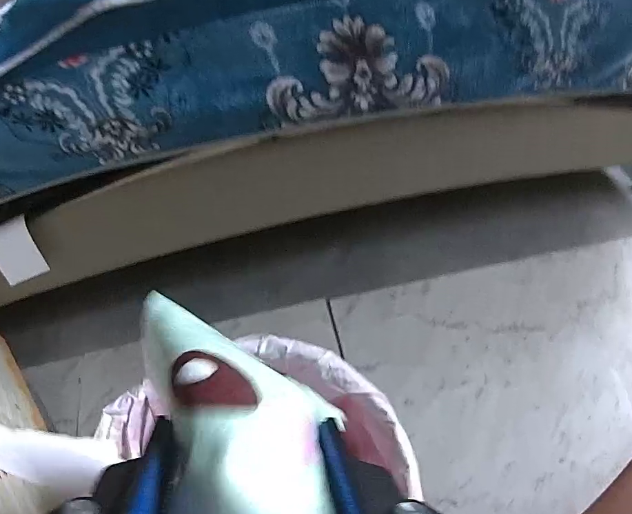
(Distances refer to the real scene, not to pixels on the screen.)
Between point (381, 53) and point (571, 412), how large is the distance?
0.548 meters

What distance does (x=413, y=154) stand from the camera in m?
0.605

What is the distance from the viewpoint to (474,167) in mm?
646

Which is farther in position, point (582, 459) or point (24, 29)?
point (582, 459)

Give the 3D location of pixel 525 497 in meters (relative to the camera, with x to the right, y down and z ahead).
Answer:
(0.297, 0.299, 0.455)

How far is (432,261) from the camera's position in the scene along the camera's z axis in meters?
0.743

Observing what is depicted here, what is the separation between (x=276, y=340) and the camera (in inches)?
13.32

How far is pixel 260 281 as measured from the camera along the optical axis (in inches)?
29.44

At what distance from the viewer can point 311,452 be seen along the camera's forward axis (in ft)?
0.354

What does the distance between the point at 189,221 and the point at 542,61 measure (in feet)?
1.826

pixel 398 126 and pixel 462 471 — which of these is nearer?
pixel 462 471

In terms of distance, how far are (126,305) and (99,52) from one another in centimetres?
50.4

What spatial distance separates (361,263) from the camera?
0.754 m

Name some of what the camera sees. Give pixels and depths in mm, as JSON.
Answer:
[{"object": "mint-green wrapper", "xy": [251, 464], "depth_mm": 97}]

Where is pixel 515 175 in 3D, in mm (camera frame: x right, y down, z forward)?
(350, -150, 678)

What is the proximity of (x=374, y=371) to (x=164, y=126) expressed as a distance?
0.438 metres

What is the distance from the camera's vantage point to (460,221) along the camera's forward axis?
0.806 m

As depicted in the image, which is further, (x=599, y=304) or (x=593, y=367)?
(x=599, y=304)
